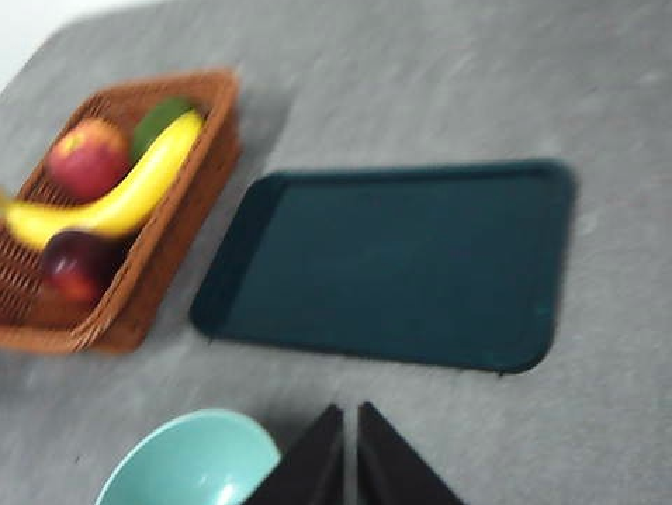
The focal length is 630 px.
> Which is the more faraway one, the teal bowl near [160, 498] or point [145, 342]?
point [145, 342]
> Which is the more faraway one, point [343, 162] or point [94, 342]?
point [343, 162]
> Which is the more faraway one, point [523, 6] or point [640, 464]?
point [523, 6]
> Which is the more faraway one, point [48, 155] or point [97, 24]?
point [97, 24]
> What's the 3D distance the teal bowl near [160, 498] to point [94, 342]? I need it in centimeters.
About 11.9 centimeters.
